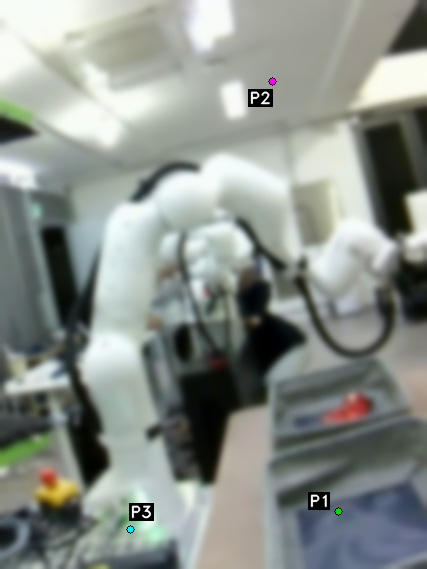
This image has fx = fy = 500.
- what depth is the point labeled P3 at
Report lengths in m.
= 0.89
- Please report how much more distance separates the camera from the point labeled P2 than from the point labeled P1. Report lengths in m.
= 3.93
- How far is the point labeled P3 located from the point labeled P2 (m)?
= 4.40
